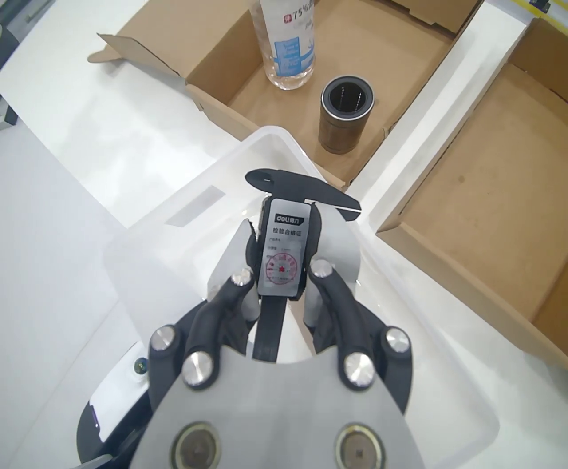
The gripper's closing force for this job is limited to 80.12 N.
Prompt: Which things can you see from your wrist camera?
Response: I can see a black tool with a silver label, a translucent plastic bin, open cardboard boxes, a dark metal cylinder and a clear bottle.

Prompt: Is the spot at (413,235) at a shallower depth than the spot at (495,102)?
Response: yes

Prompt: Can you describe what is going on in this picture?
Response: A gripper is holding a black tool with a silver label above a translucent bin, with open cardboard boxes beside it on a white surface.

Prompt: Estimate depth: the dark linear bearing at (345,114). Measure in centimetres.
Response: around 19.9 cm

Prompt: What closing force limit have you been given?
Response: 80.12 N

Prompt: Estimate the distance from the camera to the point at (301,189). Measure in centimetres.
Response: around 11.9 cm

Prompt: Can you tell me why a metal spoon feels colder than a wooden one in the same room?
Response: Metal conducts heat away from your hand faster than wood does, so it feels colder.

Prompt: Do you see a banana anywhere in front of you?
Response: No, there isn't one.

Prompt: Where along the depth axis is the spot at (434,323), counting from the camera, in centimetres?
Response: around 22.9 cm

